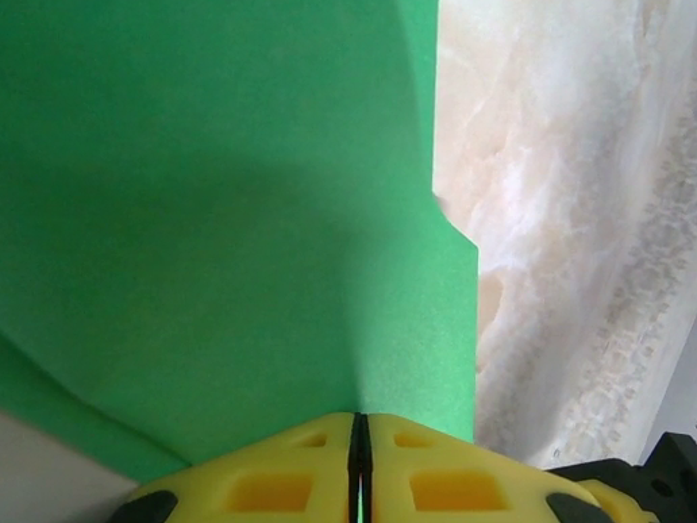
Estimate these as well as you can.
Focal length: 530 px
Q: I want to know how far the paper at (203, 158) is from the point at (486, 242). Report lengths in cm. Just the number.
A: 7.7
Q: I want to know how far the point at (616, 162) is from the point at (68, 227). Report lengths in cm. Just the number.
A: 17.0
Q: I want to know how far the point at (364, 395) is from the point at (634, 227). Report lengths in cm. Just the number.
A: 17.4
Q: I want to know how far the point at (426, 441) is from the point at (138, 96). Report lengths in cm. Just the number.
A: 6.0
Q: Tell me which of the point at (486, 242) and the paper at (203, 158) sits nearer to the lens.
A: paper at (203, 158)
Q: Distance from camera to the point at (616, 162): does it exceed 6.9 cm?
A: Yes
